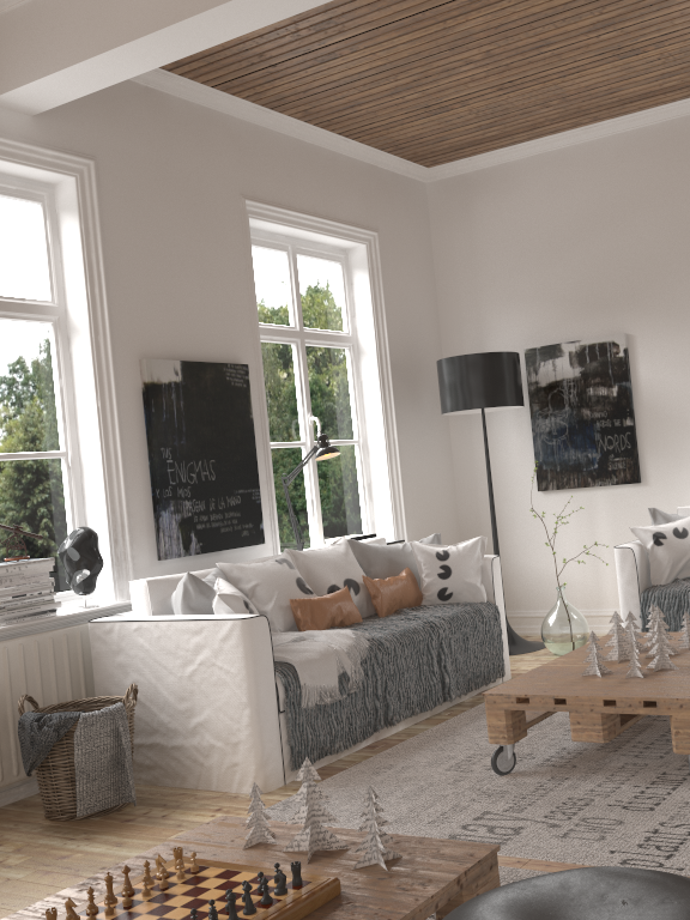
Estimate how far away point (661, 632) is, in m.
4.05
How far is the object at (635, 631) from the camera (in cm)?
425.1
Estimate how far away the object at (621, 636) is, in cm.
409.6
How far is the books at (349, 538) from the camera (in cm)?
609.5
